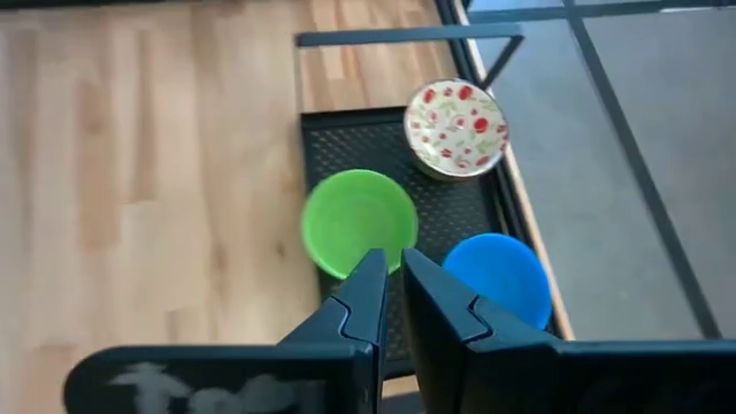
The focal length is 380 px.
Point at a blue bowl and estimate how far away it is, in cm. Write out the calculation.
Location: (496, 276)
Edge pixels: (458, 242), (549, 298)
Size in pixels = √((549 - 458)² + (298 - 242)²) = 107 px
Actual size ≈ 11.0 cm
Depth = focal length · actual size / size in pixels = 380 · 11.0 / 107 = 39.1 cm
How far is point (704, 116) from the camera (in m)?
1.662
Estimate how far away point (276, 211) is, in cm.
44.2
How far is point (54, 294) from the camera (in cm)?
38.7
